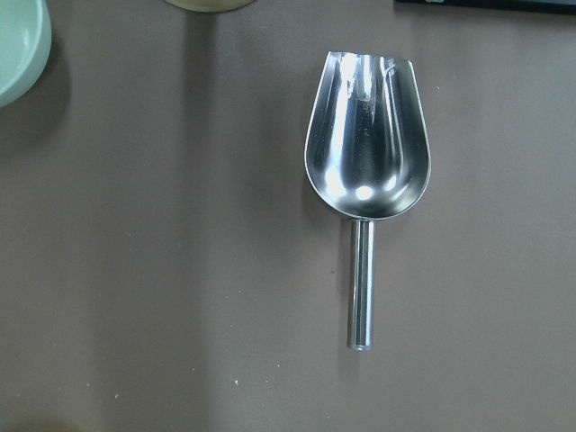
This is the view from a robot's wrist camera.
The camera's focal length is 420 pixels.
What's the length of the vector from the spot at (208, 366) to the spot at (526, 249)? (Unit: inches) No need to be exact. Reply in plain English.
11 in

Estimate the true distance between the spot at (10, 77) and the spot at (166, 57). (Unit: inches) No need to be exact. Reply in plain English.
Looks like 5 in.

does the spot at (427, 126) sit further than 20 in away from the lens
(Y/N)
N

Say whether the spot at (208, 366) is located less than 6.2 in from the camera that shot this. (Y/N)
N

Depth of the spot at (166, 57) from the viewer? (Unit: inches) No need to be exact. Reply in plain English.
Estimated at 14 in.

